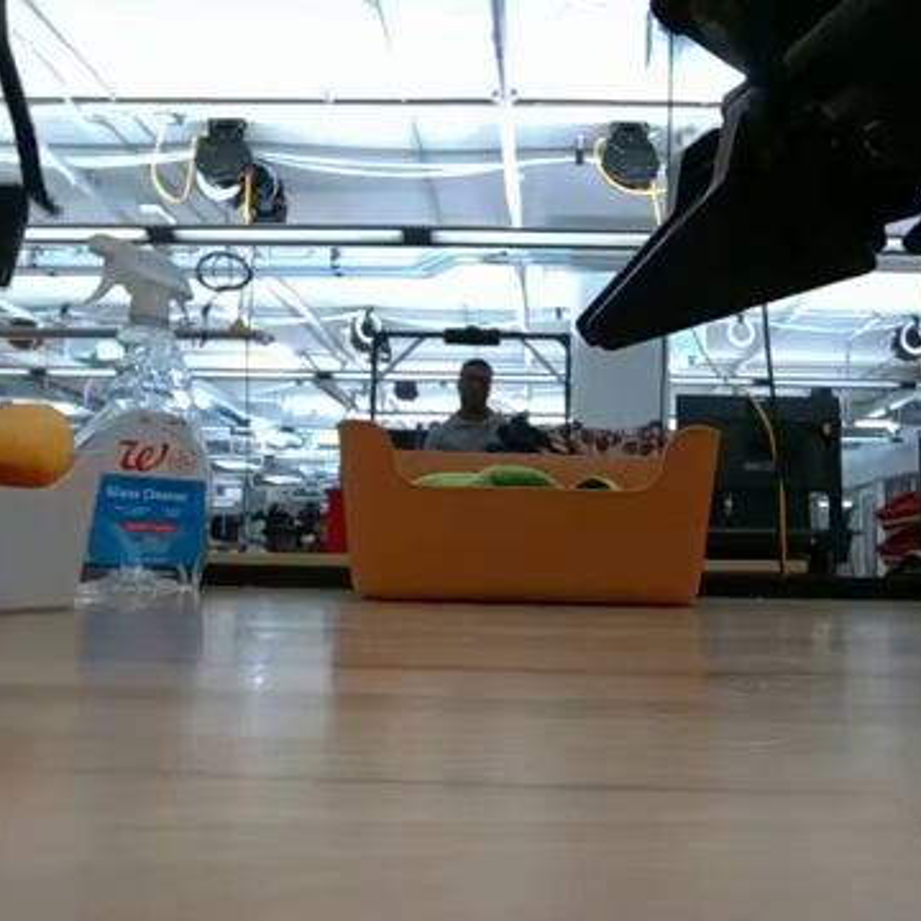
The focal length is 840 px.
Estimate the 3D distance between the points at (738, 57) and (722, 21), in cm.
1.9
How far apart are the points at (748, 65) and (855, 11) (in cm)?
11.0
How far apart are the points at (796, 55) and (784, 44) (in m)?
0.07
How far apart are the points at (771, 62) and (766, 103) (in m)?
0.07
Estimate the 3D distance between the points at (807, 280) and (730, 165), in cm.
3.9
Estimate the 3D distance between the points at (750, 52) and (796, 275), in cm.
8.9
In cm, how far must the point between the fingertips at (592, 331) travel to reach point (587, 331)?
2.1
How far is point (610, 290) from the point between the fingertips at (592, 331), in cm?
2.7
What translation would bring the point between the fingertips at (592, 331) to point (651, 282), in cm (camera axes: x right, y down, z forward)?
1.5, -0.9, -3.2
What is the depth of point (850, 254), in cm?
22.5
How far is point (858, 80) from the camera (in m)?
0.18
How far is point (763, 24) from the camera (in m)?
0.25
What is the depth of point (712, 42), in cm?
28.5
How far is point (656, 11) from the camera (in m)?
0.28
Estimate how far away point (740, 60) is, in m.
0.28
